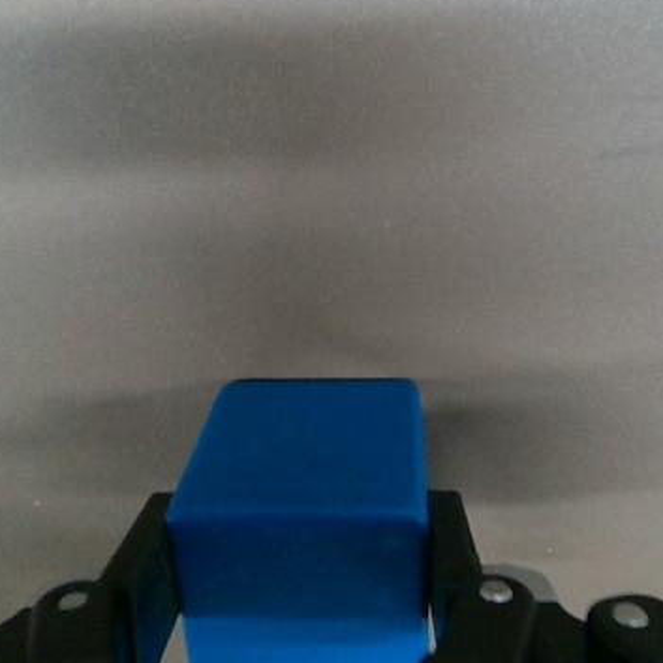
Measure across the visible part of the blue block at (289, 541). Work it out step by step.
Physical span ≈ 4.7 cm
Edge pixels: (171, 541), (425, 541)
Apparent span = 425 − 171 = 254 px
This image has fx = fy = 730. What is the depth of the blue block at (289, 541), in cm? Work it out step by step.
Distance = focal length × physical span ÷ apparent span = 730 × 4.7 ÷ 254 = 13.5 cm
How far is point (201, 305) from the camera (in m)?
0.170
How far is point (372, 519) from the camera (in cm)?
13.2
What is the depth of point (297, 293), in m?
0.168
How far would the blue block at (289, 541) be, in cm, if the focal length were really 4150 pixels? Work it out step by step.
Distance = focal length × physical span ÷ apparent span = 4150 × 4.7 ÷ 254 = 76.8 cm
